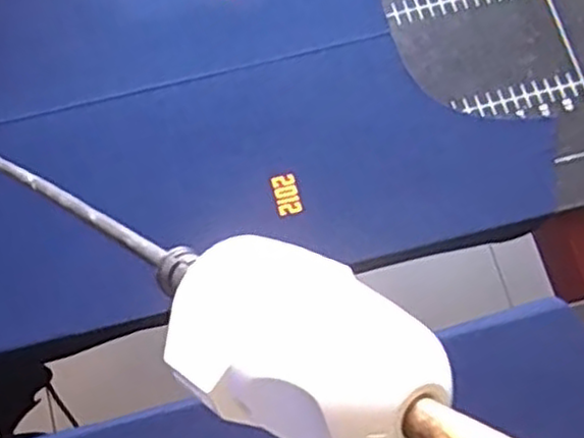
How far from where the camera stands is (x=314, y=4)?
2.065ft

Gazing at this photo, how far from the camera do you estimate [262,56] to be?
2.000 ft

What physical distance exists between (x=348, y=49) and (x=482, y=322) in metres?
0.25

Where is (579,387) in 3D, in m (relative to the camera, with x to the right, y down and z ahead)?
(0.213, 0.127, 0.570)

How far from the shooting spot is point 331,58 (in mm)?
617

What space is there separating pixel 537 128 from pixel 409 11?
0.15 metres

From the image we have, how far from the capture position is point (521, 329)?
577mm

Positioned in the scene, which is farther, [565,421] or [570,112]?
[570,112]

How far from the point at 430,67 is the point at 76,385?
0.53 m

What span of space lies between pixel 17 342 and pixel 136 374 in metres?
0.32

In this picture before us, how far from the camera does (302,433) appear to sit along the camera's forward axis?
15.3 cm

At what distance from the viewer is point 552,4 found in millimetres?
650

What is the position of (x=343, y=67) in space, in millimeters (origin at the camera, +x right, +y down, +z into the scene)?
(42, -129, 616)

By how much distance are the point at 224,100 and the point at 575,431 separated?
37.1cm

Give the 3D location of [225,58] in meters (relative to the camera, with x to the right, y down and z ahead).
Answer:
(-0.058, -0.136, 0.603)

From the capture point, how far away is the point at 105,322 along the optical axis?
532 mm

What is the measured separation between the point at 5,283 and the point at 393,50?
376mm

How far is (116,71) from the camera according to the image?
591mm

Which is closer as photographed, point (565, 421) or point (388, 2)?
point (565, 421)

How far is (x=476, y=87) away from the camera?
62.3cm
